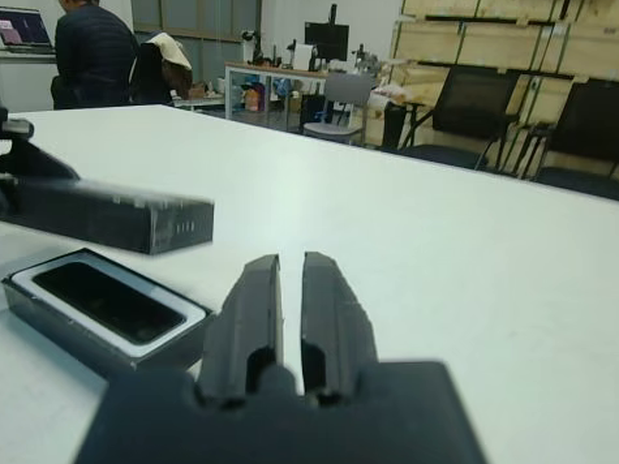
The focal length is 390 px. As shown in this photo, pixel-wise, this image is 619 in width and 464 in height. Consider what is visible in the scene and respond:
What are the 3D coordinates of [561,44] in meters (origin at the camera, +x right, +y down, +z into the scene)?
(1.527, -1.129, 2.555)

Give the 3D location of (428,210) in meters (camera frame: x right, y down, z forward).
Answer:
(0.130, -0.023, 0.436)

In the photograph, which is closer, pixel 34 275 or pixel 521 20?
pixel 34 275

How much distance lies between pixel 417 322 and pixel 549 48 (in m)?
2.992

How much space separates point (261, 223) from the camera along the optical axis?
1.167 feet

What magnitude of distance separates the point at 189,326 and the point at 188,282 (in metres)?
0.078

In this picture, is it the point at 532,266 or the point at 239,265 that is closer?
the point at 239,265

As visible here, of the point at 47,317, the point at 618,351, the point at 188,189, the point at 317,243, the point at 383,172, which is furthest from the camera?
the point at 383,172

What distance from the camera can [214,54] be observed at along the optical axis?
4872mm

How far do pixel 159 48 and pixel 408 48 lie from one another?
187.5cm

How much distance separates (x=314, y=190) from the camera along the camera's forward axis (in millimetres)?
457

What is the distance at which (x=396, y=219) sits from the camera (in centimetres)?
40.0

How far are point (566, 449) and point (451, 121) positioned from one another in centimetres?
269.4

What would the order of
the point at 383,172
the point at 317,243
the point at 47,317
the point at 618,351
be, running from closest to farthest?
the point at 47,317
the point at 618,351
the point at 317,243
the point at 383,172

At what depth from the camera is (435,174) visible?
1.941ft

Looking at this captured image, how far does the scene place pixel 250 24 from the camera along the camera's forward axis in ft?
16.746

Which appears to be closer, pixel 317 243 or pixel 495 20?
pixel 317 243

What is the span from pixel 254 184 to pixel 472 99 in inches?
97.74

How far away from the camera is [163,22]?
431.9cm

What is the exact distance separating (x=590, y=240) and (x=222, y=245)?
1.207 ft

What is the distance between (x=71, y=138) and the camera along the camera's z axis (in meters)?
0.561

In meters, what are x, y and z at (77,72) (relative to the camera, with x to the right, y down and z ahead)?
(-1.255, -0.860, 2.137)

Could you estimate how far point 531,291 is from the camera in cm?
29.4
